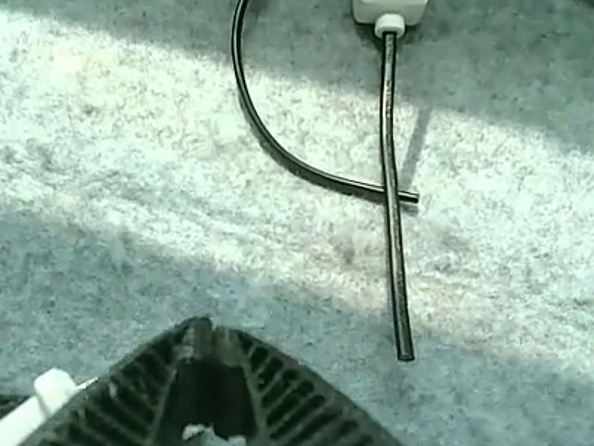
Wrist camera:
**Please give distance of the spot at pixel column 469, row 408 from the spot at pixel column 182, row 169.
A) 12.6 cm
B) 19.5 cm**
A

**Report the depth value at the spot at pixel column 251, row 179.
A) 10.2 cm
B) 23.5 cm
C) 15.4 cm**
B

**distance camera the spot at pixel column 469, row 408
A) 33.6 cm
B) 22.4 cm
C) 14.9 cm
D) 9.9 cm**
B

